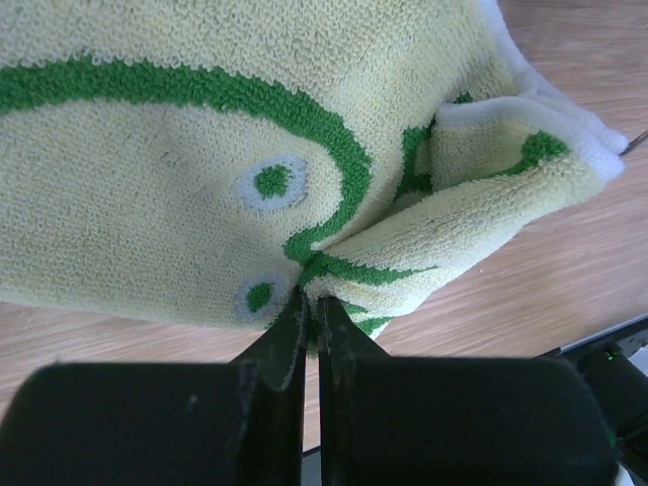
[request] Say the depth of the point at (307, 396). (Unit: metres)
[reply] 0.07
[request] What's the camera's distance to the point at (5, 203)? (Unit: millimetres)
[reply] 82
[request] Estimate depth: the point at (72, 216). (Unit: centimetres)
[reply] 9
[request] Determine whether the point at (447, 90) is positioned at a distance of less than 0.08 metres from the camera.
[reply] No.
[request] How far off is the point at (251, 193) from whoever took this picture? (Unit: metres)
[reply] 0.11
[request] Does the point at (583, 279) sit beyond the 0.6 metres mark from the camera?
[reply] No.
